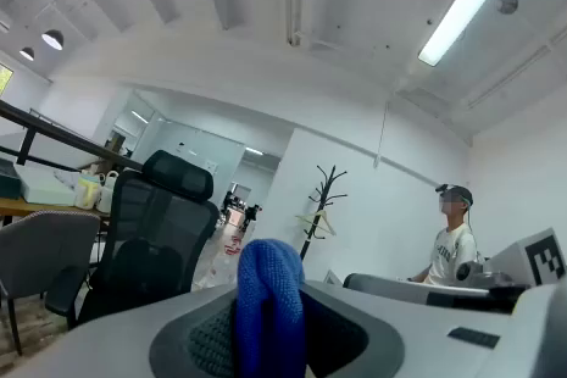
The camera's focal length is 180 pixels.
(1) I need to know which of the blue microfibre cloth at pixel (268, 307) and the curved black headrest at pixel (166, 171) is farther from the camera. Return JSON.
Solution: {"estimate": "curved black headrest"}
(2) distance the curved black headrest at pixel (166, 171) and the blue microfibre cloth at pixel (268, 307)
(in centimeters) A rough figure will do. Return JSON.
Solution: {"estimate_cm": 90}
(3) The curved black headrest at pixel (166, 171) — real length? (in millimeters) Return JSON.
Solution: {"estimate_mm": 346}
